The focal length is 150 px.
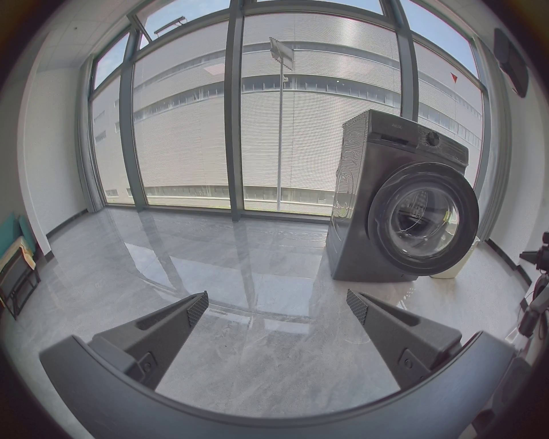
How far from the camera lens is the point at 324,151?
114.9 centimetres

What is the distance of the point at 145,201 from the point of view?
1.646 m

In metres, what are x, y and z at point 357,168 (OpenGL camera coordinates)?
(0.342, 0.206, -0.535)

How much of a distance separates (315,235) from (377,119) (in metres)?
0.944

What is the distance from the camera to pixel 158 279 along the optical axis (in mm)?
730

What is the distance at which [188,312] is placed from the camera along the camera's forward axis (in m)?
0.074

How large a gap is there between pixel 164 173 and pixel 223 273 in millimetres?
1425

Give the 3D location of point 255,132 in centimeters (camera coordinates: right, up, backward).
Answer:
(-15.6, 74.2, -116.0)

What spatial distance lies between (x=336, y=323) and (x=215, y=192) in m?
1.468

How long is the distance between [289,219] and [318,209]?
30.3 cm

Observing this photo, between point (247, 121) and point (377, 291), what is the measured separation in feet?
5.079

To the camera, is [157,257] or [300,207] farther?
[300,207]

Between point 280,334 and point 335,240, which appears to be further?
point 335,240

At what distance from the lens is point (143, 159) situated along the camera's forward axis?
4.521 ft

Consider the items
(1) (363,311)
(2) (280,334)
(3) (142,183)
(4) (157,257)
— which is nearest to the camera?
(1) (363,311)

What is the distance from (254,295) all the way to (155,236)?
1097 millimetres

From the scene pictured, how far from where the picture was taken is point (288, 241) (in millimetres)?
1120

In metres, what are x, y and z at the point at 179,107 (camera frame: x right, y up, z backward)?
(-0.919, 1.090, -1.072)

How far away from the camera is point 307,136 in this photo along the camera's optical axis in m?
1.112

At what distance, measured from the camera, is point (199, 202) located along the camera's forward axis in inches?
60.93

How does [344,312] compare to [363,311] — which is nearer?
[363,311]

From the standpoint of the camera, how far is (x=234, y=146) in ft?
3.647

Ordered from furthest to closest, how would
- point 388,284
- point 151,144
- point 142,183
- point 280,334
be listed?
point 142,183 → point 151,144 → point 388,284 → point 280,334
